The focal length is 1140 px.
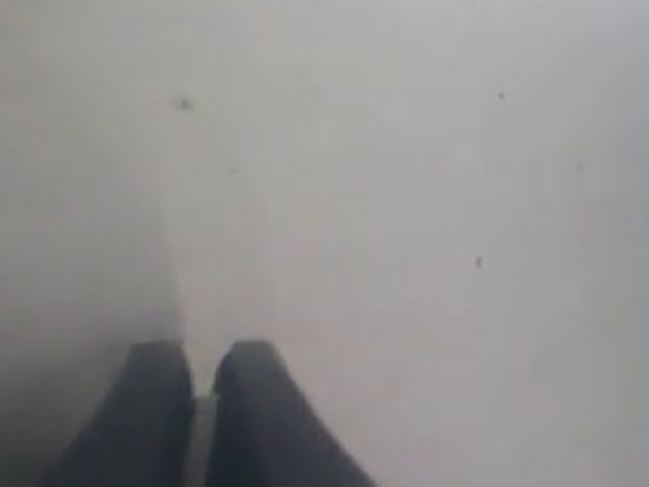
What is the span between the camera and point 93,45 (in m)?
0.136

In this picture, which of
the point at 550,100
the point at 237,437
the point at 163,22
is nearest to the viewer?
the point at 237,437

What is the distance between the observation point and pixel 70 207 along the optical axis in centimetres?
13.5

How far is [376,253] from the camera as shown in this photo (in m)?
0.175

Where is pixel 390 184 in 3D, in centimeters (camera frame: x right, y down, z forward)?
(1.0, -0.9, 17.6)

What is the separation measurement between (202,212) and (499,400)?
7.2cm

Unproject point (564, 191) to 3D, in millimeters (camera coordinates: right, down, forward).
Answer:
(43, -10, 210)

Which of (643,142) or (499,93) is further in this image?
(643,142)

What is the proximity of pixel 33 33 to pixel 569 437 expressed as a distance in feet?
0.425

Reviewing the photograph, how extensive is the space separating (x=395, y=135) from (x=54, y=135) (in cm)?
6.2

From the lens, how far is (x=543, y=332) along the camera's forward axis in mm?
207

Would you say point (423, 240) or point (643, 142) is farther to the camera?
point (643, 142)

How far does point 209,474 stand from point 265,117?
63 millimetres

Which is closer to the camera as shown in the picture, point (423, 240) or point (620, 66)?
point (423, 240)

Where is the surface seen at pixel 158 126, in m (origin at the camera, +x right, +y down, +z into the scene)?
(-0.021, -0.015, 0.145)

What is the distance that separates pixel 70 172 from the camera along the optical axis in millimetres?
135

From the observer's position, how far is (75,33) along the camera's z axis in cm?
13.4

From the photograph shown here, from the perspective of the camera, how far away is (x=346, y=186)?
0.558 ft

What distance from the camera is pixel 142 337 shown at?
0.144 metres

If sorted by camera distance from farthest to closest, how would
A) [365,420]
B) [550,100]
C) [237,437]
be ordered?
[550,100], [365,420], [237,437]

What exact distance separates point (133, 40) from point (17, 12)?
1.8cm

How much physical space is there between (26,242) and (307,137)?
50 millimetres

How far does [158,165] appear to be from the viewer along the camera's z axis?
0.477 feet
